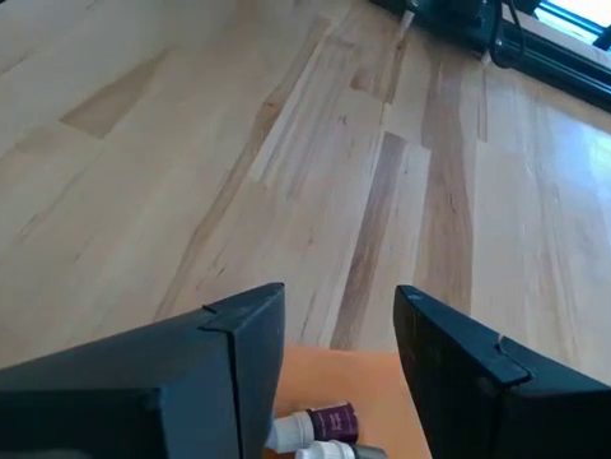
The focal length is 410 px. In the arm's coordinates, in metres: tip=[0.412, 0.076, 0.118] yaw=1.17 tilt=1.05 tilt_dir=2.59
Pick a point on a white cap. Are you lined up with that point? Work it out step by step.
White cap: pixel (290, 437)
Where the gripper would land if lowered straight down: (262, 417)
Offset right in the image ≈ 0.011 m
Offset up in the image ≈ -0.011 m
Image right, in the arm's axes = (cos(yaw), sin(yaw)) = (cos(1.17), sin(1.17)) = (0.390, 0.921)
Image up, in the arm's axes = (-sin(yaw), cos(yaw)) = (-0.921, 0.390)
Move = offset right × image right + offset up × image up = 0.011 × (0.390, 0.921) + (-0.011) × (-0.921, 0.390) = (0.014, 0.006) m
Goal = tip + move = (0.412, 0.076) + (0.014, 0.006) = (0.426, 0.082) m
Distance to move = √(0.014² + 0.006²) = 0.015 m
Lined up (within 0.02 m)? 0.015 < 0.02, so yes
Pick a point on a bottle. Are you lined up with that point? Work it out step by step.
Bottle: pixel (321, 425)
Where the gripper would land if lowered straight down: (262, 417)
Offset right in the image ≈ 0.025 m
Offset up in the image ≈ -0.006 m
Image right, in the arm's axes = (cos(yaw), sin(yaw)) = (cos(1.17), sin(1.17)) = (0.390, 0.921)
Image up, in the arm's axes = (-sin(yaw), cos(yaw)) = (-0.921, 0.390)
Move = offset right × image right + offset up × image up = 0.025 × (0.390, 0.921) + (-0.006) × (-0.921, 0.390) = (0.015, 0.021) m
Goal = tip + move = (0.412, 0.076) + (0.015, 0.021) = (0.427, 0.097) m
Distance to move = √(0.015² + 0.021²) = 0.026 m
Lined up (within 0.02 m)? 0.026 ≥ 0.02, so no
